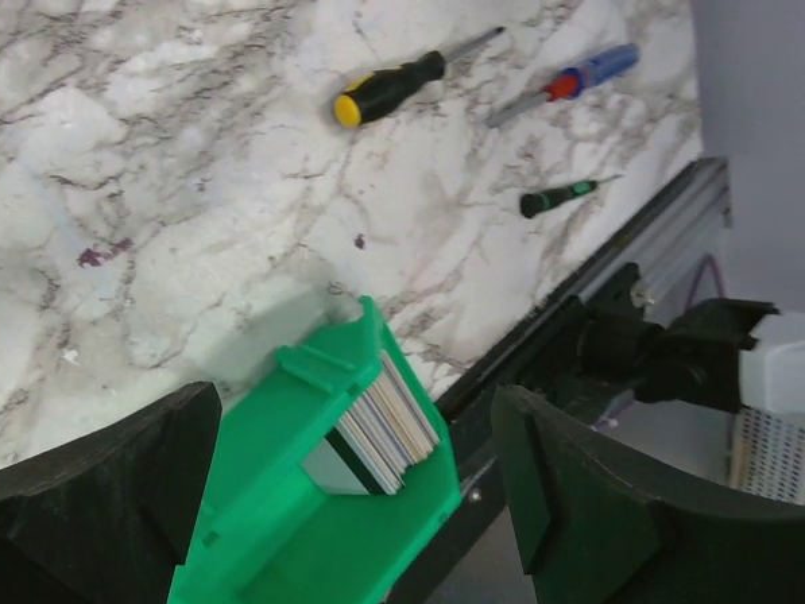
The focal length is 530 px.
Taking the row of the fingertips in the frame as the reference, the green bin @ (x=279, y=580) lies below it.
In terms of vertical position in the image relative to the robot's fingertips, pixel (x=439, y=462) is further down.
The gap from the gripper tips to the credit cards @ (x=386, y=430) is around 16 cm.
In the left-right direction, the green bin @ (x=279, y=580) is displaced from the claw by 5 cm to the left.
